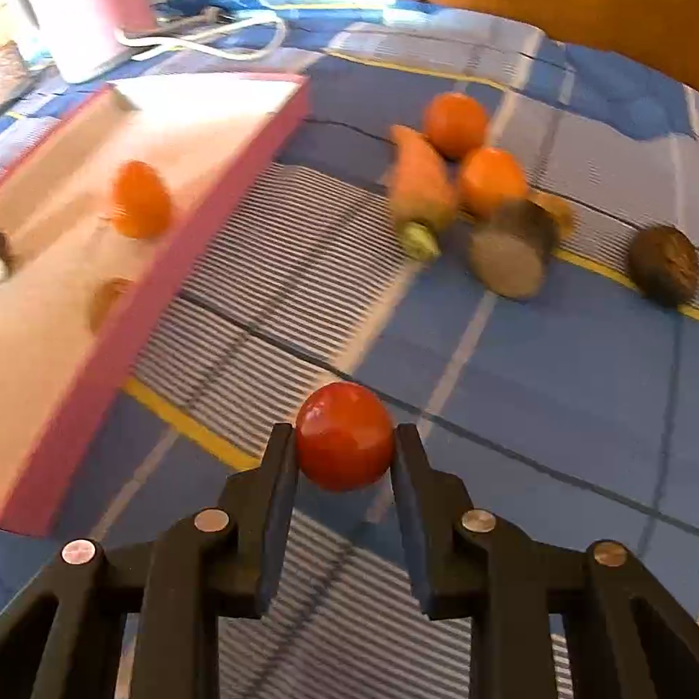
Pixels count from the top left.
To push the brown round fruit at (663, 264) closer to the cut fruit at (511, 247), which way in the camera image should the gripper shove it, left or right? left
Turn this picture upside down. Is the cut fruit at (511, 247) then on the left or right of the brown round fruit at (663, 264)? right
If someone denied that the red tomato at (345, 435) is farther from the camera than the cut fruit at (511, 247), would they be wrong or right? right
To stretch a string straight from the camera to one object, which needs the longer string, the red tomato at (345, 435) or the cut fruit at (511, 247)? the cut fruit
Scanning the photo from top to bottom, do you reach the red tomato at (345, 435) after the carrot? yes
